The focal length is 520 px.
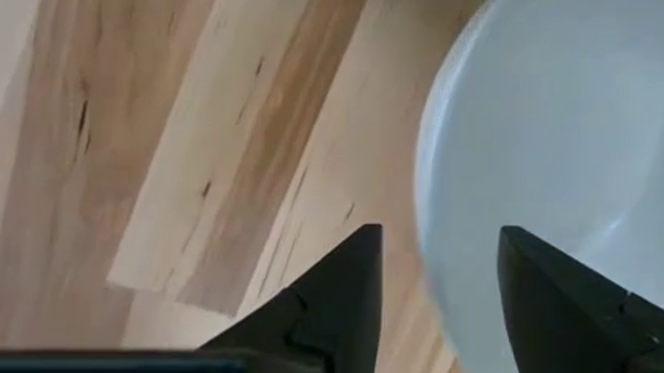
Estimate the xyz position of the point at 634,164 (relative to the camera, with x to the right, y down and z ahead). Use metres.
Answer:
(0.108, -0.008, 0.172)

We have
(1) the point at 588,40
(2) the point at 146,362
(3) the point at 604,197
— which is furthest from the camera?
(3) the point at 604,197

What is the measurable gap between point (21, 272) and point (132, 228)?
36mm

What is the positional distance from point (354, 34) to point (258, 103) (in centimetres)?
4.0

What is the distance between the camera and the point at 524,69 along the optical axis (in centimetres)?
15.5

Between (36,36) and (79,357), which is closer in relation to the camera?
(79,357)

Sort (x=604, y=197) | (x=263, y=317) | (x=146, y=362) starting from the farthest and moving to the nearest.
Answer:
(x=604, y=197), (x=263, y=317), (x=146, y=362)

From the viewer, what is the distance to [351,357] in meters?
0.070

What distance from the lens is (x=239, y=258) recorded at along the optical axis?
18.8cm

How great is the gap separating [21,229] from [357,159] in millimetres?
109

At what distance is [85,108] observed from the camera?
170 millimetres

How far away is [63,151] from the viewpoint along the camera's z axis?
0.172 metres

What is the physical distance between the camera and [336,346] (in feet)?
0.203

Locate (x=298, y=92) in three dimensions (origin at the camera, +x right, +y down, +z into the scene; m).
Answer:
(-0.011, -0.032, 0.176)

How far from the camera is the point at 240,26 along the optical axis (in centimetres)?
16.9

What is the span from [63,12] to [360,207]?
0.111 metres

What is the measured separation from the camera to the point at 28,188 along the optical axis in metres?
0.173

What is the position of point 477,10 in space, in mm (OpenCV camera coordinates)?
(52, -63, 177)

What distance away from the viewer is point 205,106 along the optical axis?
174 millimetres

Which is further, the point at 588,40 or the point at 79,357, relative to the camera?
the point at 588,40

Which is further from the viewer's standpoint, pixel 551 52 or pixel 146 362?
pixel 551 52

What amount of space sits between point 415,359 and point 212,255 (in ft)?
0.294
